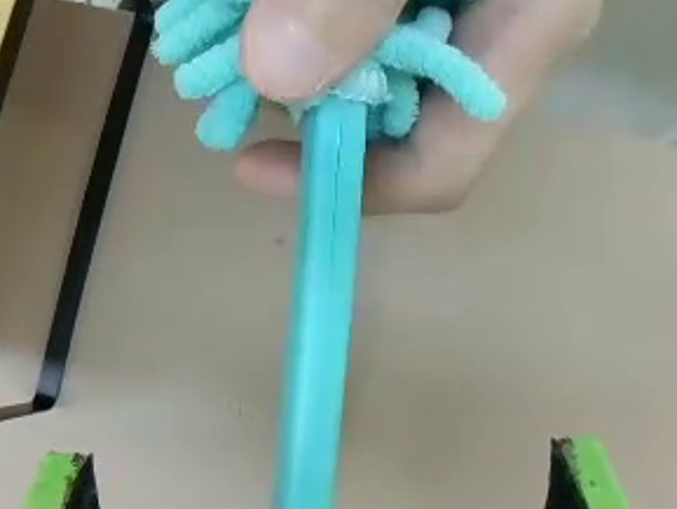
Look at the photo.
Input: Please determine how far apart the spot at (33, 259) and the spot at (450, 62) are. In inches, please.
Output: 12.4 inches
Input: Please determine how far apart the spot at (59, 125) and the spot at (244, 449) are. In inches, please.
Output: 7.4 inches
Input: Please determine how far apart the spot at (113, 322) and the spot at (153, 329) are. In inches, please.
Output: 0.8 inches
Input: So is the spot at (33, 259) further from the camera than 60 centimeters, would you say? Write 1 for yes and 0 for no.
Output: 0
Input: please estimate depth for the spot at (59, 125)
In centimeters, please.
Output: 41.0 centimeters
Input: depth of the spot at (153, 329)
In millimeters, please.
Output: 405 millimeters
